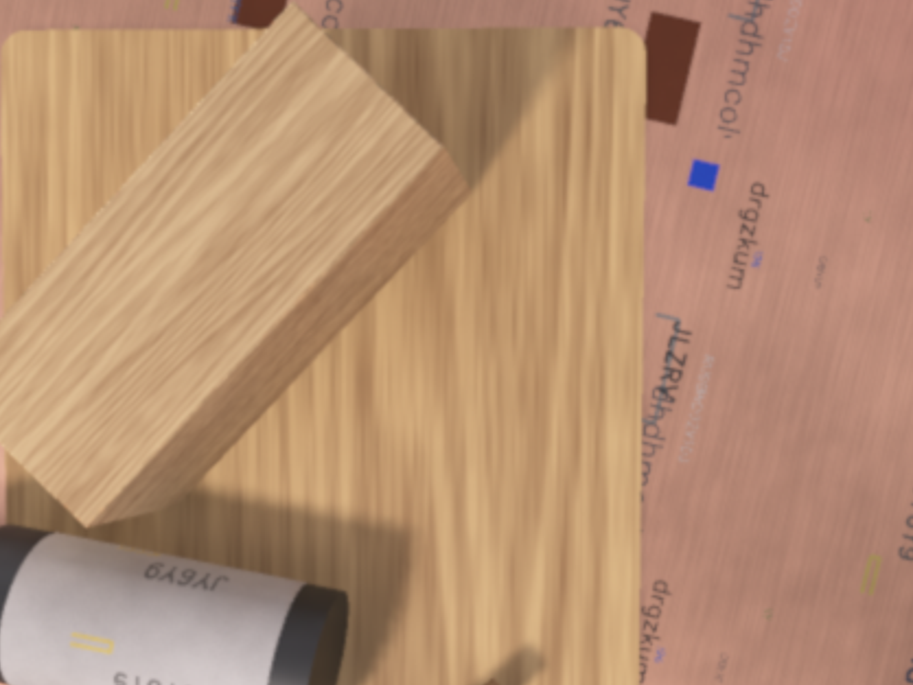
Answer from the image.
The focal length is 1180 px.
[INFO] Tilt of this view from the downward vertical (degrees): 8 degrees
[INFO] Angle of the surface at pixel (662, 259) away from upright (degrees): 90 degrees
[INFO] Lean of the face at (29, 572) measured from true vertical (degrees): 50 degrees
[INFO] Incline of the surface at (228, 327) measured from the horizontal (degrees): 0 degrees
